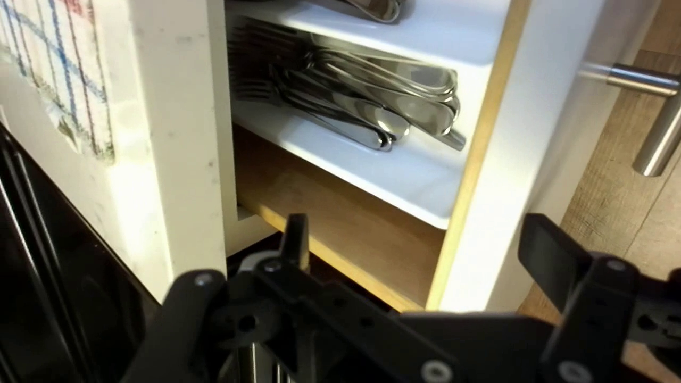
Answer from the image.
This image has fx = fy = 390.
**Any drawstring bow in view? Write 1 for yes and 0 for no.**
0

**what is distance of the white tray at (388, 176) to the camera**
Depth: 29.3 cm.

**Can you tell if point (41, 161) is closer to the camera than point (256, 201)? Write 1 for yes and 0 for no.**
0

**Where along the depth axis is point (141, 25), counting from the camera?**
It's roughly 18.2 cm from the lens.

